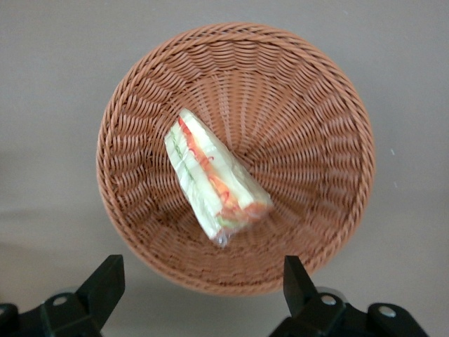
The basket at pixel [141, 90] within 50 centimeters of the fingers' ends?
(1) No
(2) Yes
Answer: 2
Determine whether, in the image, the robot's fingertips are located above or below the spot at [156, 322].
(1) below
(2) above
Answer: 2
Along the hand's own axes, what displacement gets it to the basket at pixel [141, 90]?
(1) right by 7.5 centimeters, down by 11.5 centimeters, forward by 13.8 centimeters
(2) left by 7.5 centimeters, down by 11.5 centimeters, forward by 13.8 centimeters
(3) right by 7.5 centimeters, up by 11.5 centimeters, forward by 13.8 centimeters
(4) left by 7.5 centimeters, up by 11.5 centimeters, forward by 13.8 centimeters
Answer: 4
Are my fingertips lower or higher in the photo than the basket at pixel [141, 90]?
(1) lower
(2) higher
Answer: 1
